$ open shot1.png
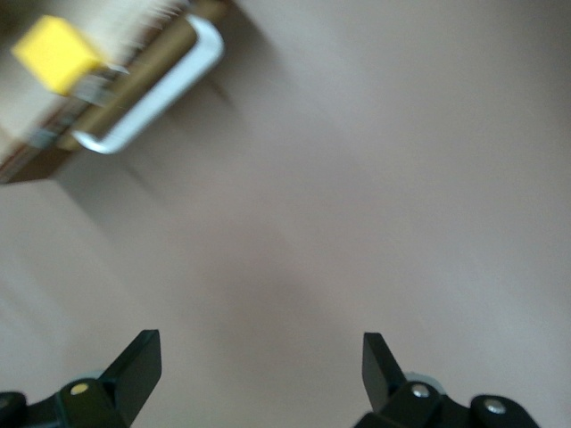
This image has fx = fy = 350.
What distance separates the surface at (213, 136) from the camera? 19.1 inches
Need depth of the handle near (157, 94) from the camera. 13.6 inches
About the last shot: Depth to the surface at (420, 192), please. 19.3 inches
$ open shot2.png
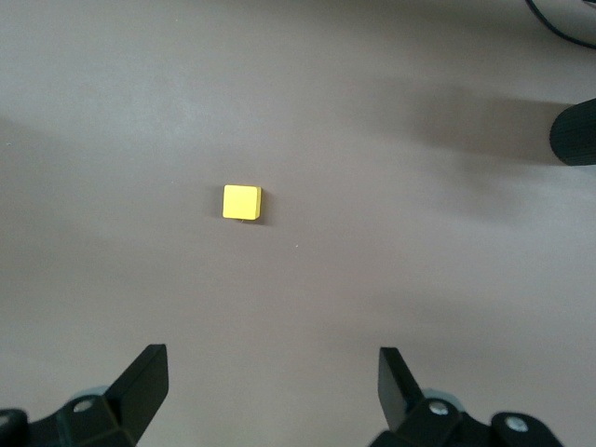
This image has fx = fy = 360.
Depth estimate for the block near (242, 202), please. 21.5 inches
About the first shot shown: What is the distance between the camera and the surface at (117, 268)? 20.3 inches
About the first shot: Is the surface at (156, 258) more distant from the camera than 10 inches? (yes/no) Yes
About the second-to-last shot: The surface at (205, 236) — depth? 19.9 inches
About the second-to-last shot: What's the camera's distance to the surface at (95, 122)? 13.4 inches
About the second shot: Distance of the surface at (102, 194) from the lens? 23.5 inches
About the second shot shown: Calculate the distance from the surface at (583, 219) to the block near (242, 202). 21.7 inches
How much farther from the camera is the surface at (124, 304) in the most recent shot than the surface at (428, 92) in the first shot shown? 5.7 inches
